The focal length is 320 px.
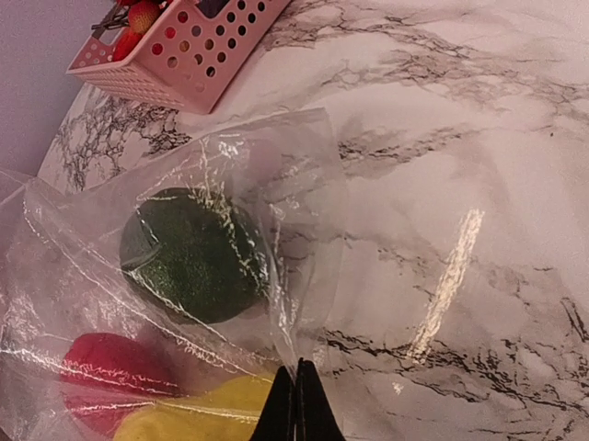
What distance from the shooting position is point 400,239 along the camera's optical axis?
0.442 ft

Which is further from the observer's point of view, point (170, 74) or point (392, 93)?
point (170, 74)

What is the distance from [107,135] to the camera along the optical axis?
1.155 ft

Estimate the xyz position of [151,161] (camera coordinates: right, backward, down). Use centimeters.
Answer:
(-11.9, -26.0, -5.0)

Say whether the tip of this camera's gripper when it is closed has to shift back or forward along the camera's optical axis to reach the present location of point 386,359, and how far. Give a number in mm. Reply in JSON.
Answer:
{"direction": "forward", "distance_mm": 27}

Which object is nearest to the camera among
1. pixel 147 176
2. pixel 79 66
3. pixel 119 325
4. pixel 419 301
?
pixel 419 301

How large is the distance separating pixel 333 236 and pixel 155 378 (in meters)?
0.12

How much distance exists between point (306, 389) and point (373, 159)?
11.5 centimetres

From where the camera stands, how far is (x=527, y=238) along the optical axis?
0.10 metres

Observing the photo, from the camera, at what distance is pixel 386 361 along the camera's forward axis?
0.394 ft

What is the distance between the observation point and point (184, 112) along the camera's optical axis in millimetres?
262

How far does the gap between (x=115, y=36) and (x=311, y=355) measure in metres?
0.46

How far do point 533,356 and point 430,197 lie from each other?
0.08m

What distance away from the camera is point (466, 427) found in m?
0.09

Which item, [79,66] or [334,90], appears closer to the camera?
[334,90]

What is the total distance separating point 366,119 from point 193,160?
11.9 cm

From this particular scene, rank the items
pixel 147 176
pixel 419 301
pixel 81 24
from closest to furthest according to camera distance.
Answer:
1. pixel 419 301
2. pixel 147 176
3. pixel 81 24

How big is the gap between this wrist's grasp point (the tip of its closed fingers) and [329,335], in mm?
47

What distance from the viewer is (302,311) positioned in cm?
14.2

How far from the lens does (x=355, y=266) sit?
14.2 cm

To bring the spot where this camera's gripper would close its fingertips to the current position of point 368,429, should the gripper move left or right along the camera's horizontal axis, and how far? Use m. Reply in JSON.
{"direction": "right", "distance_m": 0.034}

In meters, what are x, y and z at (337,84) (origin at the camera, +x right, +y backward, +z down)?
(0.031, -0.183, -0.083)

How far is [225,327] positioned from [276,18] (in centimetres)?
25.1

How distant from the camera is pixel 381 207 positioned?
0.14 metres

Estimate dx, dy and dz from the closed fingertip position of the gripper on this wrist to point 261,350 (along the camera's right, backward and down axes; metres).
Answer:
(-0.013, -0.047, 0.011)

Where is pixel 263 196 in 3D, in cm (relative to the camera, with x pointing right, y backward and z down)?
(-1.2, -16.8, -1.2)
